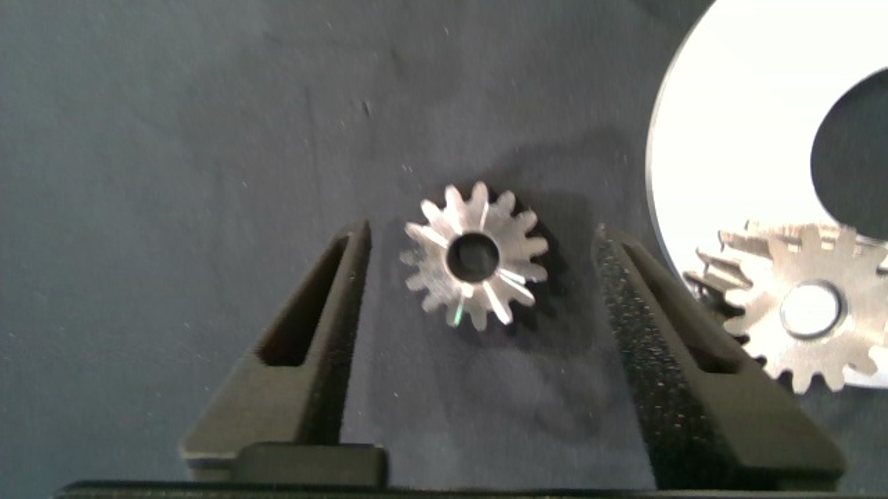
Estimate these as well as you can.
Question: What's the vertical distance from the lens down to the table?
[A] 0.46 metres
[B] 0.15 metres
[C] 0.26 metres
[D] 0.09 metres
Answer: B

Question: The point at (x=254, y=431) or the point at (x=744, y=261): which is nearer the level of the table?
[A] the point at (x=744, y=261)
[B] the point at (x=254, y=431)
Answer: A

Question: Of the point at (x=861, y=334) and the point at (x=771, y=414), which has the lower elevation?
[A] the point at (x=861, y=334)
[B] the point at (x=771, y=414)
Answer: A

